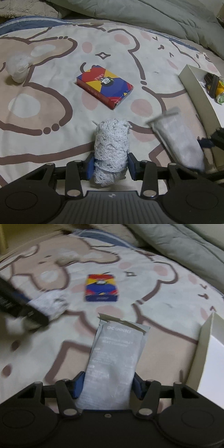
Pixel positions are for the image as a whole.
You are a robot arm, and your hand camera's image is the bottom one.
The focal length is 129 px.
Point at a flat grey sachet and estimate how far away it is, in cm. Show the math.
Pixel: (114, 351)
Edges: (89, 360), (134, 372)
Span in pixels = √((134 - 89)² + (372 - 360)²) = 47 px
Actual span ≈ 4.8 cm
Depth = focal length · actual span / span in pixels = 129 · 4.8 / 47 = 13.2 cm
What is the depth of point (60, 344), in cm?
17.3
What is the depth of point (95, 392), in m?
0.117
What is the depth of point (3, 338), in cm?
16.3
